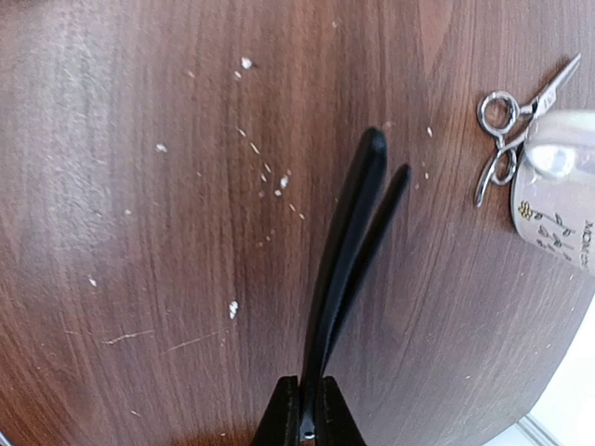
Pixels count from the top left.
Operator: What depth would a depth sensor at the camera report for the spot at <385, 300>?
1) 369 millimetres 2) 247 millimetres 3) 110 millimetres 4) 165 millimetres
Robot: 4)
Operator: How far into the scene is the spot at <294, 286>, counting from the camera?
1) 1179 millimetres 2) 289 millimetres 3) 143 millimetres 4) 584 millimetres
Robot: 3)
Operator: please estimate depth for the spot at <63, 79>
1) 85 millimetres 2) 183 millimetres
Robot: 1)
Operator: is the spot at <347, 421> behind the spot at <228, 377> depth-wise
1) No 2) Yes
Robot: 1)
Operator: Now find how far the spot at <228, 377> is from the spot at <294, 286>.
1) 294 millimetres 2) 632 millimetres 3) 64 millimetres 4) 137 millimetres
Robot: 3)
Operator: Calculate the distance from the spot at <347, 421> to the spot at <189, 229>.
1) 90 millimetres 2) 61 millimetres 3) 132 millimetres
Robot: 1)
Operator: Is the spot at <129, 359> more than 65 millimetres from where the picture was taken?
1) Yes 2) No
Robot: 1)
